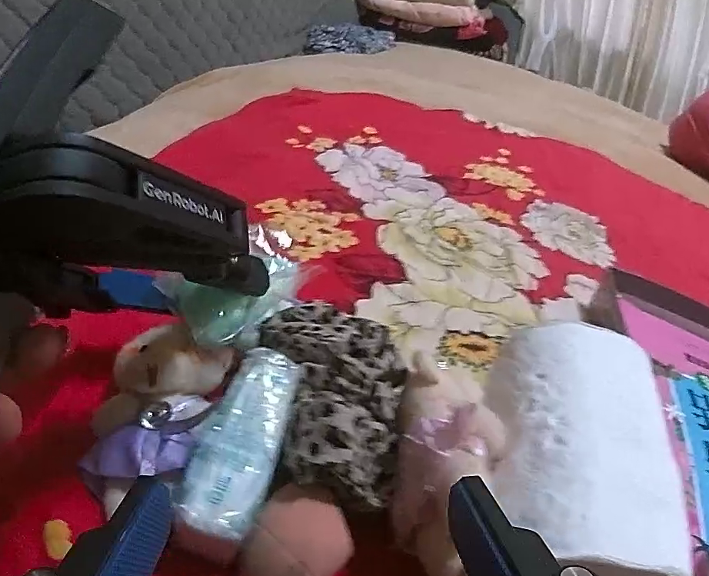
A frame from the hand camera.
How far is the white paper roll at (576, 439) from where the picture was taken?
roughly 14.8 centimeters
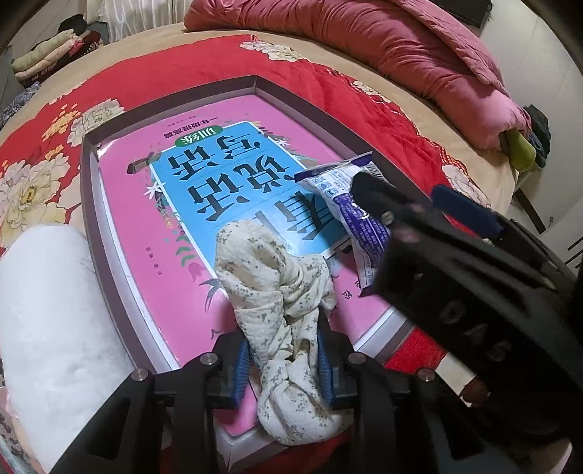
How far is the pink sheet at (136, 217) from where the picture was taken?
roughly 14.7 centimeters
